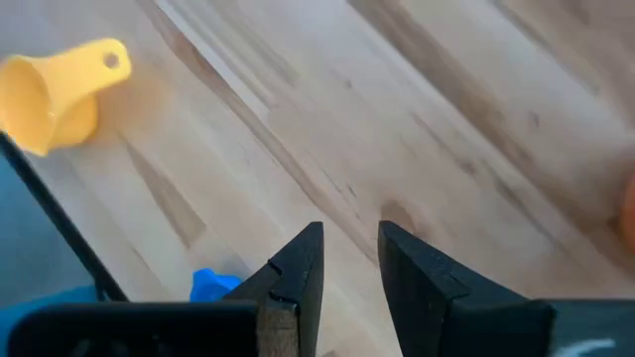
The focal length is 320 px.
I want to know how far the point at (x=428, y=67) is from the camera.
[A] 7 inches [B] 4 inches
Answer: A
Which has the lower depth value, the point at (x=416, y=59) or the point at (x=237, y=99)?
[A] the point at (x=237, y=99) [B] the point at (x=416, y=59)
Answer: B
Based on this photo, what's the distance between the point at (x=553, y=52) and the point at (x=428, y=67)?
[A] 2 inches [B] 5 inches [C] 1 inch [D] 3 inches
Answer: A
What is the distance between the camera and the point at (x=350, y=72)?
[A] 10 inches [B] 7 inches [C] 5 inches [D] 4 inches
Answer: B
